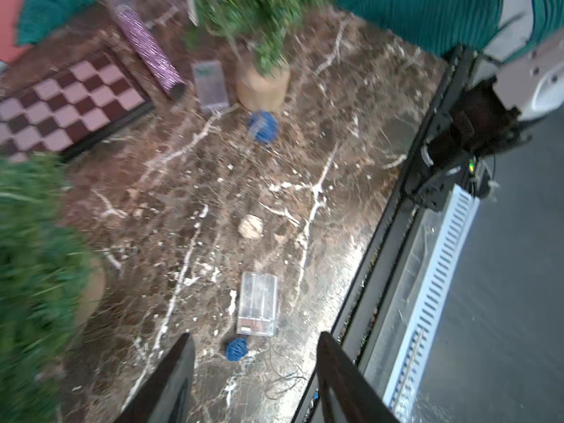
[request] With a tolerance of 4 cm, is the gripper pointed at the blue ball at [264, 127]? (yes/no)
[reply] Yes
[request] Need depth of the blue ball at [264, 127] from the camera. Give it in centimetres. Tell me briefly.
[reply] The depth is 44.1 cm.
